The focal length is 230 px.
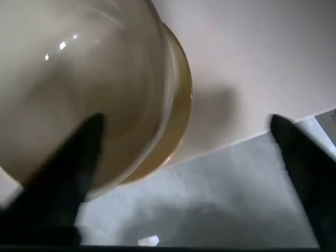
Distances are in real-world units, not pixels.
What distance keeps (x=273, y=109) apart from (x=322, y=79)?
0.132ft

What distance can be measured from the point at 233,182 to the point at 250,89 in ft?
1.498

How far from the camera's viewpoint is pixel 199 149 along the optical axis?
0.626 ft

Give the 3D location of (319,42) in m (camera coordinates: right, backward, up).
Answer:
(0.112, -0.166, 0.061)

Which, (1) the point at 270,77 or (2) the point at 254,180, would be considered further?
(2) the point at 254,180

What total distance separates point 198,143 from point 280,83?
0.259 ft

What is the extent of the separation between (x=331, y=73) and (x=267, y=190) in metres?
0.464

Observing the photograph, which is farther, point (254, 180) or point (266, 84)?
point (254, 180)

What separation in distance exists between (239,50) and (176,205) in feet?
1.761

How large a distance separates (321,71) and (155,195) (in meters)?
0.564

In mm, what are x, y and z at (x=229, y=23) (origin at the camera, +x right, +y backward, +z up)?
(50, -185, 84)

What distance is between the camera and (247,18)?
0.181 meters

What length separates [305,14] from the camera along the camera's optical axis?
170 millimetres

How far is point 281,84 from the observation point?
0.566ft

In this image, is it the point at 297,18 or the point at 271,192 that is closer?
the point at 297,18

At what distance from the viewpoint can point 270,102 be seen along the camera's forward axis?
0.573ft

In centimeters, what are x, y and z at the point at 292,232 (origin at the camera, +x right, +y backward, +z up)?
(30.2, -54.6, -25.9)

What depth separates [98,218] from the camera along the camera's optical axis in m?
0.712

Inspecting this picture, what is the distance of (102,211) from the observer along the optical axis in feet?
2.319

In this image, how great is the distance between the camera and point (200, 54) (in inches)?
7.53

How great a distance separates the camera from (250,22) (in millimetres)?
180
